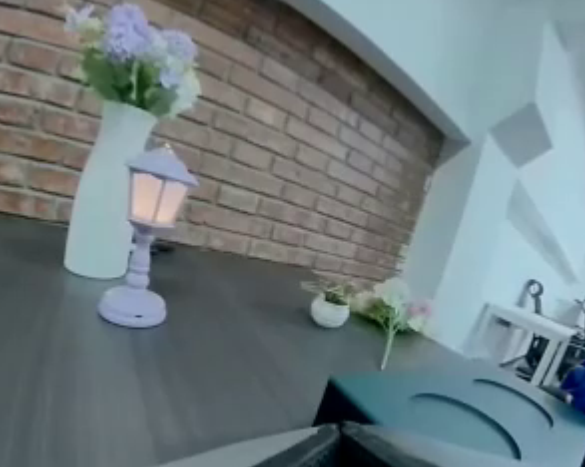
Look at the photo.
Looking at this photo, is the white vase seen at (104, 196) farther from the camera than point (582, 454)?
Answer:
yes
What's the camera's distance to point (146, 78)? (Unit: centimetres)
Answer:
approx. 33.3 cm
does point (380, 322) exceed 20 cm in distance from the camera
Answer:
yes
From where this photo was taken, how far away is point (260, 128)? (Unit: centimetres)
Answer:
approx. 78.8 cm
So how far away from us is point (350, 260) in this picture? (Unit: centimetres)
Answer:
approx. 105.5 cm
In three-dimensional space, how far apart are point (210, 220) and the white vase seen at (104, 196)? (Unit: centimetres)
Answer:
approx. 39.4 cm
